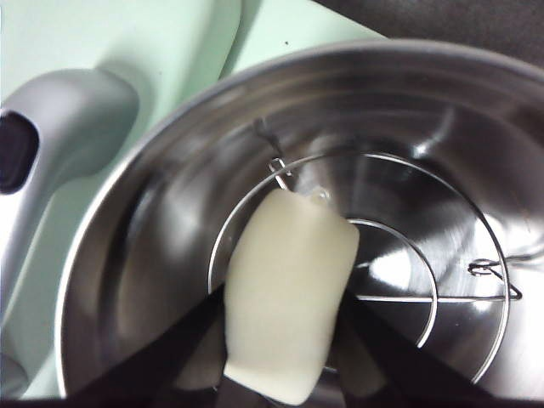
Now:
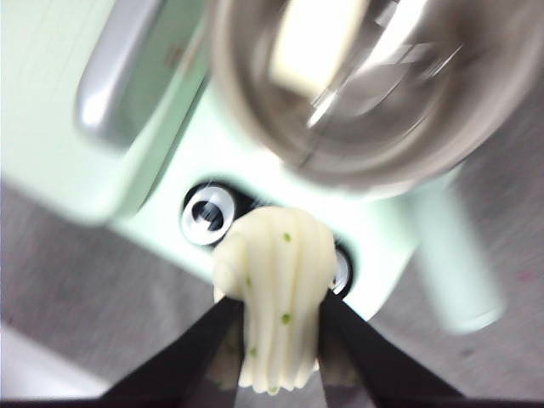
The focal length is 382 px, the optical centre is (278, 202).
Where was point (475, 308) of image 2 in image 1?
out of view
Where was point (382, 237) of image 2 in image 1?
out of view
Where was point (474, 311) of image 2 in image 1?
out of view
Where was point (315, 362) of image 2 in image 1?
moved
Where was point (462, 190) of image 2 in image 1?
hidden
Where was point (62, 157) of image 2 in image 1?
out of view
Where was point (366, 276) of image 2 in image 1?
out of view
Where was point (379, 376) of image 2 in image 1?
on the gripper
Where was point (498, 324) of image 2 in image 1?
out of view
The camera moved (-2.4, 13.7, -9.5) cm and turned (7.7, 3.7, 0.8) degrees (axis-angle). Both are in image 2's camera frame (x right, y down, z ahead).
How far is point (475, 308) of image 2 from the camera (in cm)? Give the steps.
In image 1: out of view, so can't triangulate
Estimated depth ≈ 19.9 cm
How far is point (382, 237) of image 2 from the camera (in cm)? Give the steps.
In image 1: out of view, so can't triangulate
Estimated depth ≈ 26.7 cm
